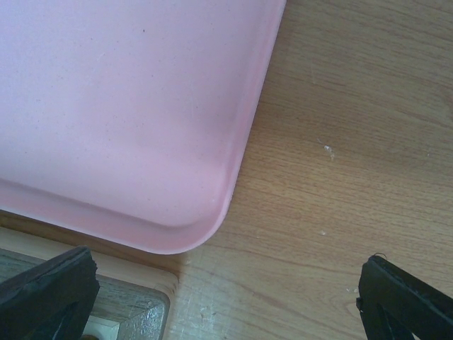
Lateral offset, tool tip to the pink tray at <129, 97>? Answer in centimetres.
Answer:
5.6 to the left
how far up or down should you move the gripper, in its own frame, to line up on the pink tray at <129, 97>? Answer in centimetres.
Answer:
4.2 up
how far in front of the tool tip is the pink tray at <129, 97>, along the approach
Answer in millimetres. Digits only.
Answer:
82
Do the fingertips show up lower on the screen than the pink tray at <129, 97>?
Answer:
yes
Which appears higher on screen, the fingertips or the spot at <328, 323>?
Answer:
the fingertips
